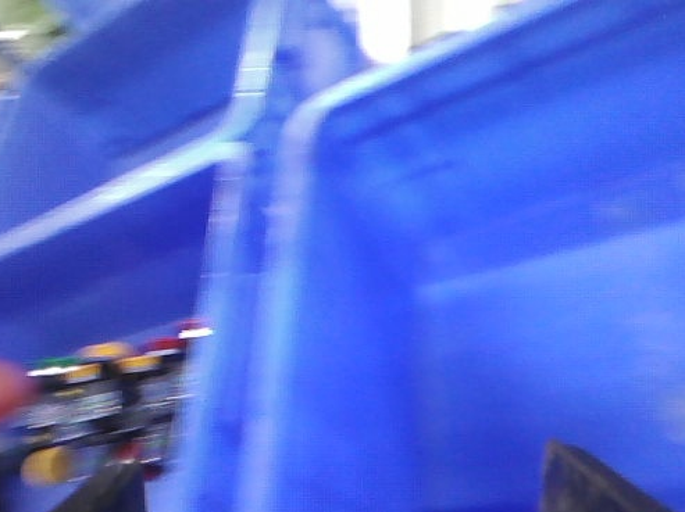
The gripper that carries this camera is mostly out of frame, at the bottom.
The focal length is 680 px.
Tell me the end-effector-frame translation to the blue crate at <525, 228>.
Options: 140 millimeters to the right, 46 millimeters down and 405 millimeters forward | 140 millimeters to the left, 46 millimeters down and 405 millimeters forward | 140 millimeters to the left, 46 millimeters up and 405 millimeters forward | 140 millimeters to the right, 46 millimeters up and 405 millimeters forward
140 millimeters to the right, 46 millimeters down and 405 millimeters forward
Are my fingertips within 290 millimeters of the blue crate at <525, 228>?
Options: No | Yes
No
